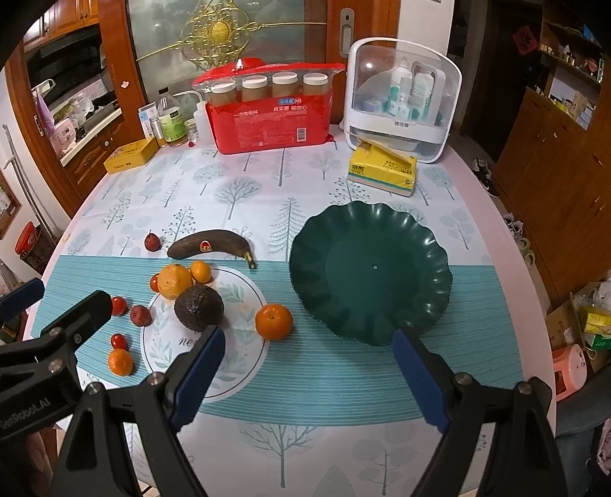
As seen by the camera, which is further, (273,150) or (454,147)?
(454,147)

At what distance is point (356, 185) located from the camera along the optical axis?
471 millimetres

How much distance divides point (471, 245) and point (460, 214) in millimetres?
80

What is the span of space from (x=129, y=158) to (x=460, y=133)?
133.37 inches

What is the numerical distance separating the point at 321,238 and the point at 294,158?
0.846ft

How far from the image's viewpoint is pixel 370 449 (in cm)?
19.8

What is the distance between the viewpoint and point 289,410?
232mm

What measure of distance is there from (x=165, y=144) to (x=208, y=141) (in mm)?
176

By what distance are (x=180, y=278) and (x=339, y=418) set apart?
268mm

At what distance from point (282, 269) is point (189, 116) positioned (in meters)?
0.585

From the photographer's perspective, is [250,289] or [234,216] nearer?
[250,289]

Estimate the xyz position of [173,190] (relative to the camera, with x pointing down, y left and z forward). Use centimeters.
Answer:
(-13.4, 30.0, 48.2)

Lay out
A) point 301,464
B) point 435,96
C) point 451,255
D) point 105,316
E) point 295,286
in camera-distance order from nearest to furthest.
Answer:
point 105,316 → point 301,464 → point 295,286 → point 451,255 → point 435,96

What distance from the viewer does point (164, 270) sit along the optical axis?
0.297 metres

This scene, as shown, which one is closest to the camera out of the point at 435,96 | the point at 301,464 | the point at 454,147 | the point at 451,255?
the point at 301,464

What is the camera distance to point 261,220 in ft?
1.353

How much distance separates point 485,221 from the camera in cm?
41.5

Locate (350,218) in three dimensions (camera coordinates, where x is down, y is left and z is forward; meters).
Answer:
(-0.049, -0.074, 0.391)

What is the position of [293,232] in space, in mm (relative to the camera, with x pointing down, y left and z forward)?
(-27, 19, 395)

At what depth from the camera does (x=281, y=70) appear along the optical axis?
41.6 centimetres

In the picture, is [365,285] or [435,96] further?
[435,96]

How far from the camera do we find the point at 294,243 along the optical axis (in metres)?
0.346

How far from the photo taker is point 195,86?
1.326 ft
